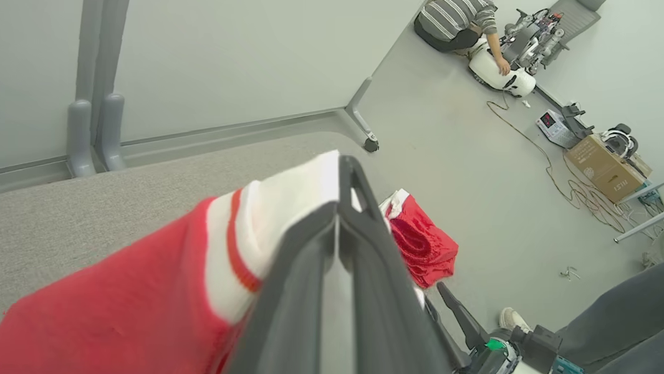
### From where this photo was taken, how far away is pixel [641, 77] in feet? Answer in JSON.
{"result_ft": 9.0}

### Which is nearest the camera out of pixel [322, 144] and pixel [525, 125]? Answer in JSON.
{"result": "pixel [322, 144]"}

### Can you see whether pixel [447, 11] or pixel [653, 225] is farther from the camera? Answer in JSON.
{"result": "pixel [447, 11]"}

### Which one is deeper in the image, pixel [198, 85] or pixel [484, 101]? Answer in JSON.
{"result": "pixel [484, 101]"}

### How much is the distance from pixel [653, 225] to pixel [322, 144] in feet? Answer in JSON.
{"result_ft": 7.9}

### How much distance lies between pixel [484, 101] and pixel [641, 77], point to point in feet? Answer in JSON.
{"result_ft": 4.6}

### Quick check: how far is pixel [447, 11] from pixel [198, 85] in feet? Answer in JSON.
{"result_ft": 7.9}

